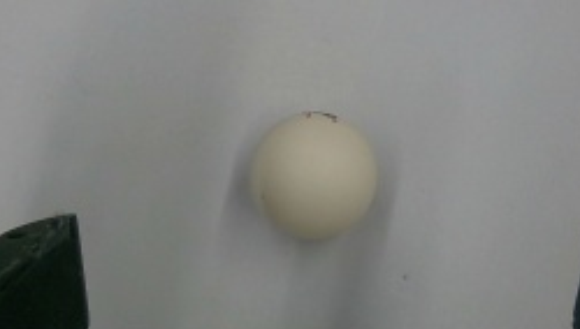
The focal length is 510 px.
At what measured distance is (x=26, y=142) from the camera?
20.1cm

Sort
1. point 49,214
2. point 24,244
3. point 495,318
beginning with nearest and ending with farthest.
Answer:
point 24,244 → point 495,318 → point 49,214

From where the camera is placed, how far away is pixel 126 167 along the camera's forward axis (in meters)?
0.19

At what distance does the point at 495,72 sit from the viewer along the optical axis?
185mm

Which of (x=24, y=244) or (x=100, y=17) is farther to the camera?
(x=100, y=17)

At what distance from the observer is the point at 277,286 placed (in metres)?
0.18

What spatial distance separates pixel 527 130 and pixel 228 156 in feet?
0.35

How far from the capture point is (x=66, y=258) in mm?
80

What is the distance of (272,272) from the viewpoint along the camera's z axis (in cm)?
17.9

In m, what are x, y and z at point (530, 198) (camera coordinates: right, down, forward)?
(0.083, 0.012, 0.174)

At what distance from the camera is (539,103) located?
0.594 ft

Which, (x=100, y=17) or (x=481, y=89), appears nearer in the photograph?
(x=481, y=89)

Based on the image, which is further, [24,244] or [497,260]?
[497,260]

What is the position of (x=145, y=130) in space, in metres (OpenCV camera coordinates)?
(-0.056, -0.013, 0.196)

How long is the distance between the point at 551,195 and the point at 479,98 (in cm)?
4.2

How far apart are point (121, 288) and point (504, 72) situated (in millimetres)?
161

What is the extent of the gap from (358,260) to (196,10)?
0.384 feet

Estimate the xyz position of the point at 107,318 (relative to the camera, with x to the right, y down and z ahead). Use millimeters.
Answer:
(-67, 57, 182)

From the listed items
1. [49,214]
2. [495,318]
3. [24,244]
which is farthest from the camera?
[49,214]

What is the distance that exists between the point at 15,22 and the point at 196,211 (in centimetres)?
11.5

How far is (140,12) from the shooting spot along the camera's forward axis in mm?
208

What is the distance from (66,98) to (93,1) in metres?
0.04

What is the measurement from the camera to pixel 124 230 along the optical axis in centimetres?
18.8
